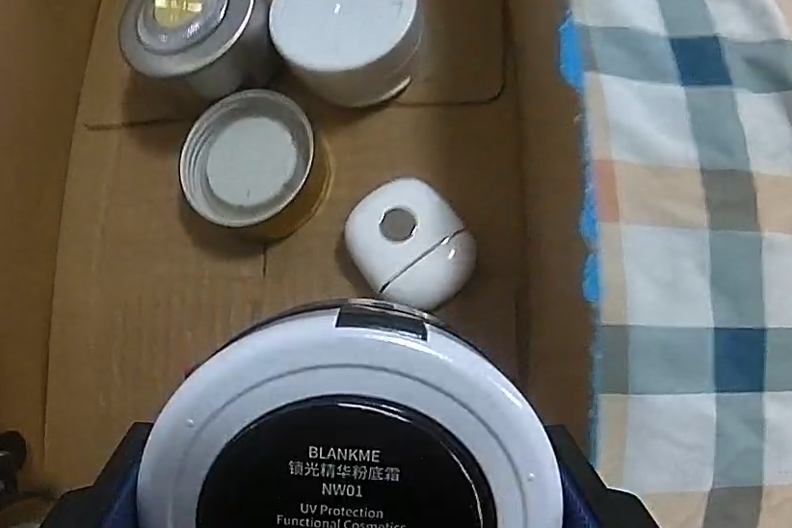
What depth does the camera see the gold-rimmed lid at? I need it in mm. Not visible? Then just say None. Around 255 mm.
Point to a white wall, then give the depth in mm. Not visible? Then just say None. None
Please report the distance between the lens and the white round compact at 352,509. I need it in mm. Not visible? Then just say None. Around 90 mm.
